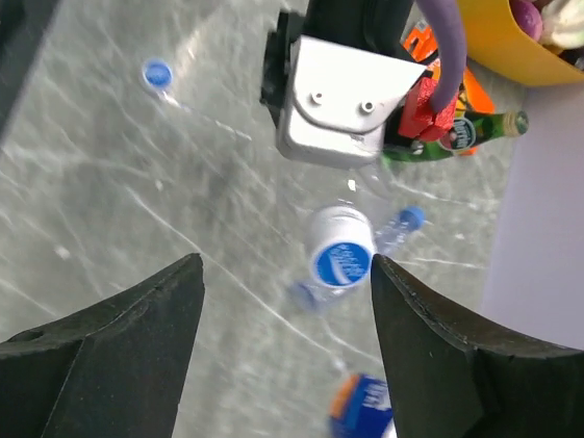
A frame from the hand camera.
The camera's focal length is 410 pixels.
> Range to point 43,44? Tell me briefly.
35.9 cm, roughly.
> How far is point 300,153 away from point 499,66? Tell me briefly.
Just about 61.7 cm.
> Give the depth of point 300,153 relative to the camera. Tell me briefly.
Roughly 17.0 cm.
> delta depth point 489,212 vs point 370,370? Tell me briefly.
My estimate is 13.2 cm.
